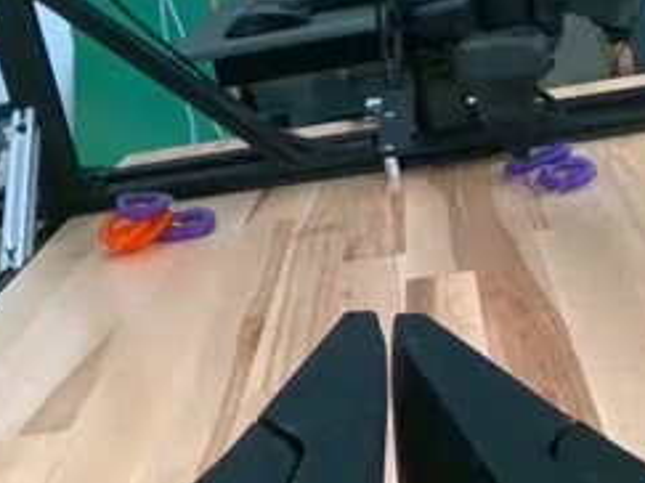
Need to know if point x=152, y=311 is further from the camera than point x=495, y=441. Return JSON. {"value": true}
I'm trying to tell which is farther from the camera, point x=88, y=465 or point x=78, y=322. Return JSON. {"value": "point x=78, y=322"}
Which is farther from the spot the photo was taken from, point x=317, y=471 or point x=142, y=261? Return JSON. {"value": "point x=142, y=261"}
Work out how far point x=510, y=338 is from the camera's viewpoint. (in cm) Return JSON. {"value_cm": 46.8}
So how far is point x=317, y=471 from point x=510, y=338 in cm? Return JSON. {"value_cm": 41.5}
